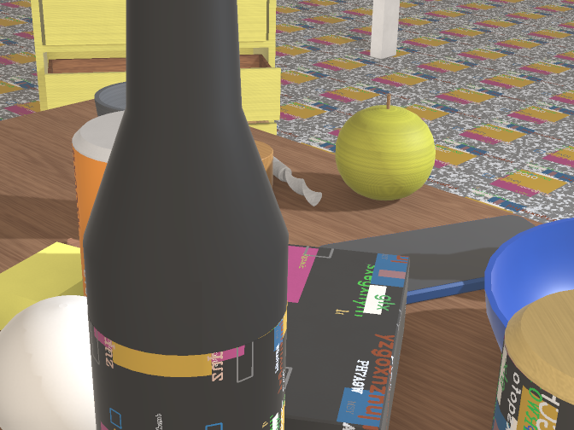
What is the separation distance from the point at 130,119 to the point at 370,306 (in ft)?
0.670

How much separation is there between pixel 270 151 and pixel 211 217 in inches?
16.37

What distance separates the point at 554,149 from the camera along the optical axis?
261.8cm

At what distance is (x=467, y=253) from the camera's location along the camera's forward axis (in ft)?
1.844

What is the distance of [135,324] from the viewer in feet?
0.838

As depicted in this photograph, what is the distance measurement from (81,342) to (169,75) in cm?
15.9

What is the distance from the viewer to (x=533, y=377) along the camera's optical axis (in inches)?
9.60

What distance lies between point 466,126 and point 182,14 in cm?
262.8

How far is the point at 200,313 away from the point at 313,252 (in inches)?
8.94

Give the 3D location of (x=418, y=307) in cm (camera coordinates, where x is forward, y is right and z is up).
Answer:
(51.7, 7.4, -5.2)

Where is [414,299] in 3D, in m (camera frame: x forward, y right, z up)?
(0.518, 0.072, -0.047)

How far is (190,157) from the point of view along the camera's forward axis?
0.805 feet

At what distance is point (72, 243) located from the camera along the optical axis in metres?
0.576

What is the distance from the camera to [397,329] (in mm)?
409

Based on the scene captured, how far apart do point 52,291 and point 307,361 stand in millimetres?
159

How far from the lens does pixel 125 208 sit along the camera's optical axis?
250 mm

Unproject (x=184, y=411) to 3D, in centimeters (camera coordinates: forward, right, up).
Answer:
(26.4, -2.9, -5.6)

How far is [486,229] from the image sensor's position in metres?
0.595
